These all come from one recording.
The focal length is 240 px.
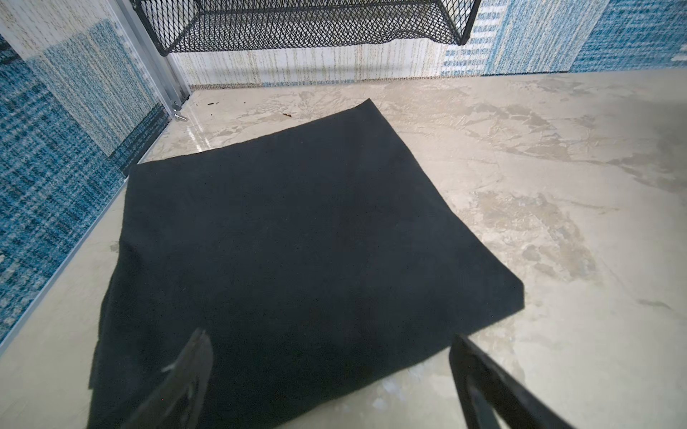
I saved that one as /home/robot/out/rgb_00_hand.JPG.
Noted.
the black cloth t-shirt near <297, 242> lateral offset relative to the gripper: left by 2.3 cm
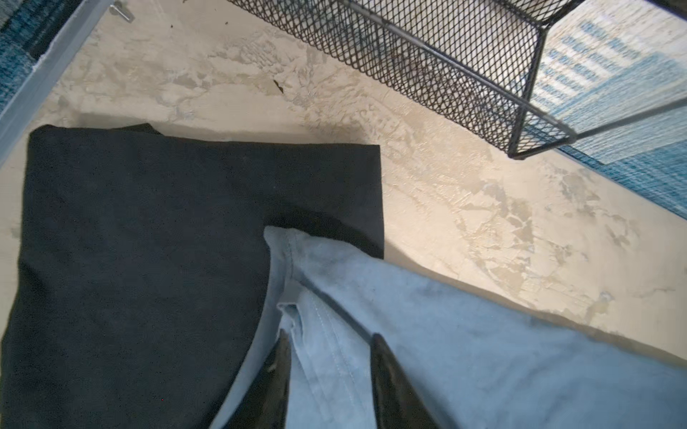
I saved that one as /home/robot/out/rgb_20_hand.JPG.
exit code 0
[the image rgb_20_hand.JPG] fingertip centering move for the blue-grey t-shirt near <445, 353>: right by 10.7 cm; down by 12.3 cm
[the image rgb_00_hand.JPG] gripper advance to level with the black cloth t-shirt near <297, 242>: 8.6 cm
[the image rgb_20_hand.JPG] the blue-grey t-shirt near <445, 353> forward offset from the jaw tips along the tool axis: 7.8 cm
